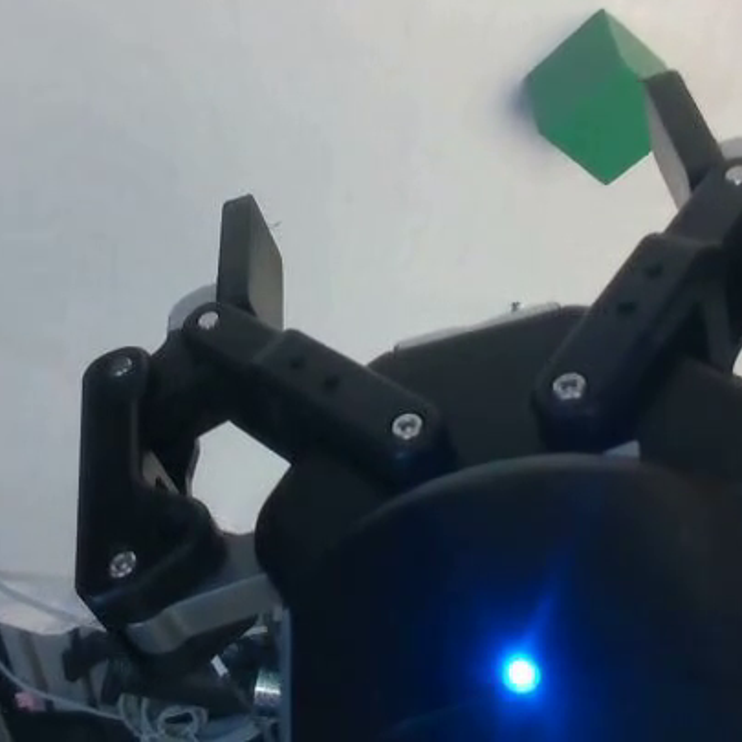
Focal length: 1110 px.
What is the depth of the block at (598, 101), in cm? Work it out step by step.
True size ≈ 6.5 cm
Edge pixels: (555, 146), (650, 50)
Size in the image = √((650 - 555)² + (146 - 50)²) = 135 px
Distance = focal length · true size / size in the image = 1110 · 6.5 / 135 = 53.4 cm
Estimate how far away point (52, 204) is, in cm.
61.7
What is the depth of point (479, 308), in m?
0.67
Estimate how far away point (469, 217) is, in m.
0.62
